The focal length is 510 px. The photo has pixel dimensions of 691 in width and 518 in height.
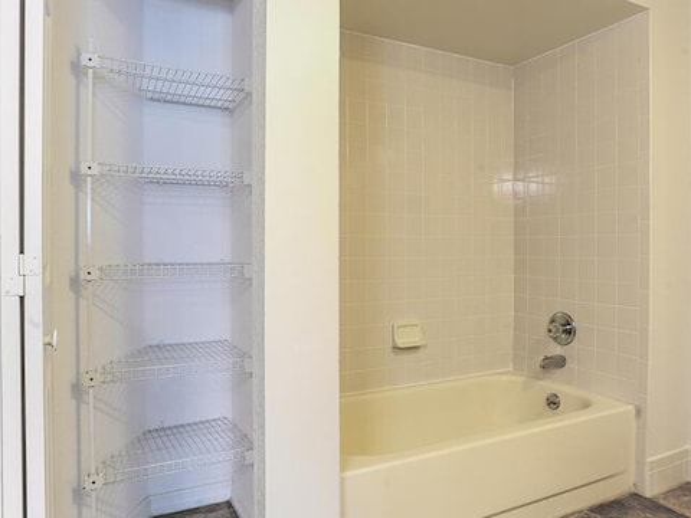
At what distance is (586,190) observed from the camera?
2.40 metres

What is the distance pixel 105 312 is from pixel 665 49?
2471 millimetres

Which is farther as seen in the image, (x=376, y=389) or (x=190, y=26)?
(x=376, y=389)

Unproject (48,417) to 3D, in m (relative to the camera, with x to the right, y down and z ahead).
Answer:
(-0.62, 0.33, 1.11)

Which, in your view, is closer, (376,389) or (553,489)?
(553,489)

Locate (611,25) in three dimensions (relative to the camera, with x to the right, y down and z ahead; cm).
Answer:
(123, -108, 227)

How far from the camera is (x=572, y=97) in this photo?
8.13 ft

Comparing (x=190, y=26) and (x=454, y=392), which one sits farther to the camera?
(x=454, y=392)

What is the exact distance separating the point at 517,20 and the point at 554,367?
1.70 meters

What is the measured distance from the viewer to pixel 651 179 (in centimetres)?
213

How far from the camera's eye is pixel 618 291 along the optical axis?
2.26 metres

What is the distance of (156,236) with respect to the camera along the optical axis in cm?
188

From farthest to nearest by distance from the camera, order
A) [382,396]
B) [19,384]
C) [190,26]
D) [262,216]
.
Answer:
[382,396] → [190,26] → [262,216] → [19,384]

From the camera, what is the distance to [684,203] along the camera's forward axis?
222 cm

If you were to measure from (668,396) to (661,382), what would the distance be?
3.5 inches

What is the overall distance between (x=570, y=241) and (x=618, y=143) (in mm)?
518

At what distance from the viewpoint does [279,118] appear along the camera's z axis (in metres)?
1.51

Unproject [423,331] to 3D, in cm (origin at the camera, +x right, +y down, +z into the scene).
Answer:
(42, 38, 265)

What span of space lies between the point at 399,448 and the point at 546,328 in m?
1.00

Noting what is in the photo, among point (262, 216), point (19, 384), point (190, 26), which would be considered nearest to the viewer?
point (19, 384)

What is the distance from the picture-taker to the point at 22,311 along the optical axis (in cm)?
104

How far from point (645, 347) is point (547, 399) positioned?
577 millimetres

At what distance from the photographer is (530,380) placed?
267 centimetres
